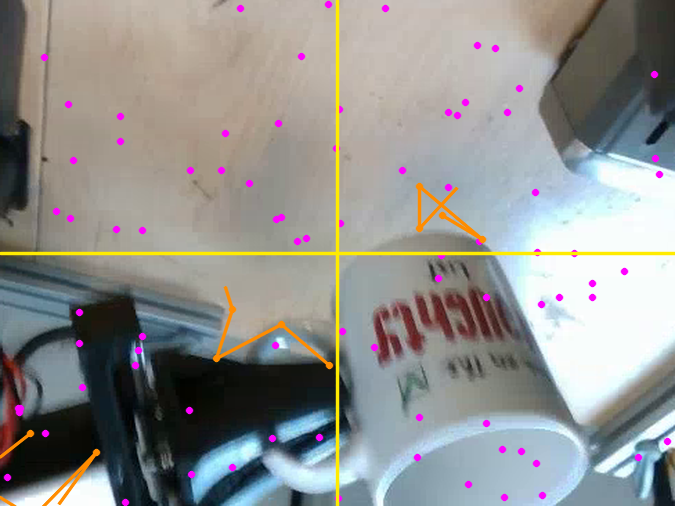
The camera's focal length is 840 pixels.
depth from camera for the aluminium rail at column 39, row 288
It's about 580mm away.

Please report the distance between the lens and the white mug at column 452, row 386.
It's about 293mm away.

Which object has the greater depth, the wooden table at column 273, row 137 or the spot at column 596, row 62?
Farther: the wooden table at column 273, row 137

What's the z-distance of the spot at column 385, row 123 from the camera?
Around 457mm.

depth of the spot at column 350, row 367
I'd say 329mm.

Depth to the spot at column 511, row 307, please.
I'd say 330mm.

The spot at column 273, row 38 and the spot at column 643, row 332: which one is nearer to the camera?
The spot at column 273, row 38 is nearer.

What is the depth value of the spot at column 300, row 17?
Looks like 408mm.

